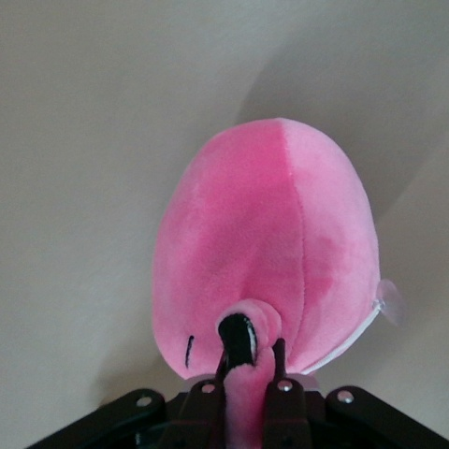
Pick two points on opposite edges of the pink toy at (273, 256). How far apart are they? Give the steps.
Actual size ~ 13.5 cm
Opposite edges: (164, 357), (359, 179)
Apparent size = sqrt((359 - 164)**2 + (357 - 179)**2) = 264 px
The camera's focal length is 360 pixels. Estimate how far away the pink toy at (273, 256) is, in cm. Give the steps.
Distance = focal length * actual size / apparent size = 360 * 13.5 / 264 = 18.4 cm
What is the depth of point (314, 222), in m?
0.173
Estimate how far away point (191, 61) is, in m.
0.276
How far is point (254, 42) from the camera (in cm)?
27.1
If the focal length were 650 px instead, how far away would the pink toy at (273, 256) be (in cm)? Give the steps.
Distance = focal length * actual size / apparent size = 650 * 13.5 / 264 = 33.2 cm
